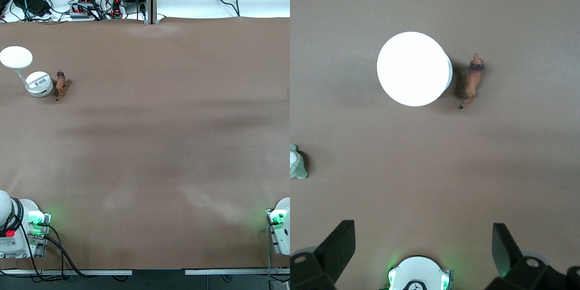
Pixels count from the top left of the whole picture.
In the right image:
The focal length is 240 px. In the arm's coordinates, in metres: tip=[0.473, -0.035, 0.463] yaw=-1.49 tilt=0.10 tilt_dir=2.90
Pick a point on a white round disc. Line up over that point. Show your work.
White round disc: pixel (412, 67)
Where the gripper would land: (440, 138)
Error right in the image: about -0.035 m
Error up in the image: about 0.148 m
Image right, in the arm's axes = (cos(yaw), sin(yaw)) = (cos(-1.49), sin(-1.49)) = (0.081, -0.997)
Image up, in the arm's axes = (-sin(yaw), cos(yaw)) = (0.997, 0.081)
Move = error right * image right + error up * image up = -0.035 * (0.081, -0.997) + 0.148 * (0.997, 0.081) = (0.145, 0.047) m
Goal = tip + move = (0.473, -0.035) + (0.145, 0.047) = (0.618, 0.012) m
Distance to move = sqrt(0.145^2 + 0.047^2) = 0.152 m
Lined up already (within 0.02 m)? 0.152 >= 0.02, so no
